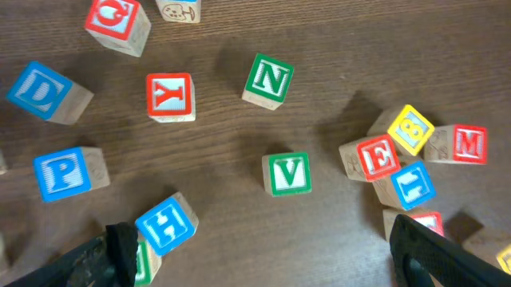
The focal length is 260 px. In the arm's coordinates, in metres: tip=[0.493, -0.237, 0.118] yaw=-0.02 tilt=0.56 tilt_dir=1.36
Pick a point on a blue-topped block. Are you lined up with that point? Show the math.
Blue-topped block: at (168, 224)
Where the gripper would land: (236, 198)
Gap right in the image ≈ -0.049 m
Gap up in the image ≈ -0.014 m
Image right, in the arm's axes = (cos(yaw), sin(yaw)) = (cos(-0.02), sin(-0.02)) = (1.000, -0.020)
Image up, in the arm's axes = (-sin(yaw), cos(yaw)) = (0.020, 1.000)
Move = gap right × image right + gap up × image up = -0.049 × (1.000, -0.020) + (-0.014) × (0.020, 1.000) = (-0.049, -0.013) m
Target = tip + move = (0.493, -0.237) + (-0.049, -0.013) = (0.444, -0.250) m
Distance to move = √((-0.049)² + (-0.013)²) = 0.051 m
Lined up (within 0.02 m)? 0.051 ≥ 0.02, so no
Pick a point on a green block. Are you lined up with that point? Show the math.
Green block: at (286, 167)
Where the gripper would land: (236, 198)
Gap right in the image ≈ 0.033 m
Gap up in the image ≈ 0.026 m
Image right, in the arm's axes = (cos(yaw), sin(yaw)) = (cos(-0.02), sin(-0.02)) = (1.000, -0.020)
Image up, in the arm's axes = (-sin(yaw), cos(yaw)) = (0.020, 1.000)
Move = gap right × image right + gap up × image up = 0.033 × (1.000, -0.020) + 0.026 × (0.020, 1.000) = (0.034, 0.025) m
Target = tip + move = (0.493, -0.237) + (0.034, 0.025) = (0.527, -0.212) m
Distance to move = √(0.034² + 0.025²) = 0.042 m
Lined up (within 0.02 m)? 0.042 ≥ 0.02, so no
